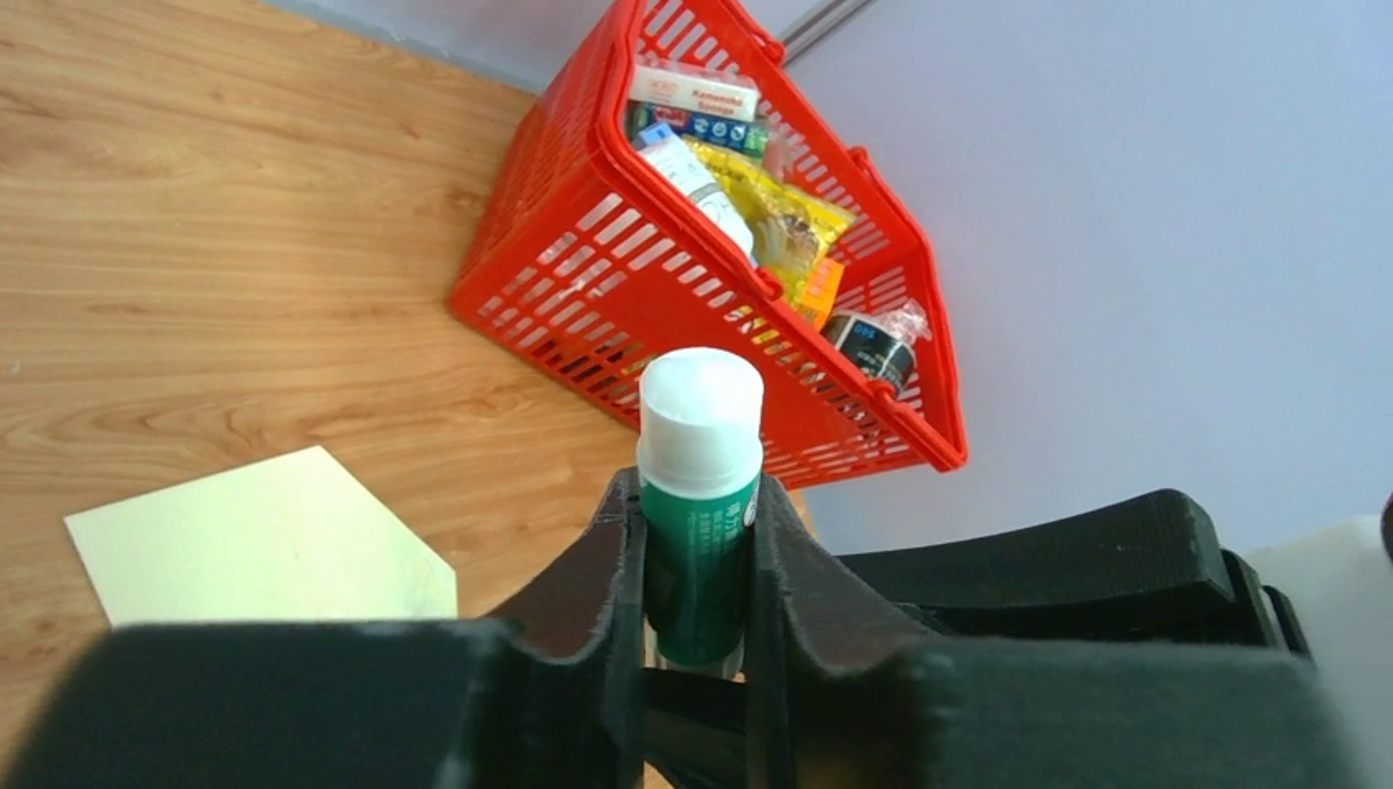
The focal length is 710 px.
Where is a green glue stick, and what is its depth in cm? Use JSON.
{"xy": [698, 385], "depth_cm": 10.6}
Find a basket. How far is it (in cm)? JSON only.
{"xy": [606, 280], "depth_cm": 50.3}
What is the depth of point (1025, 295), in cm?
77.1
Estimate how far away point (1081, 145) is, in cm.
72.5
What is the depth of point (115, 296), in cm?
39.6
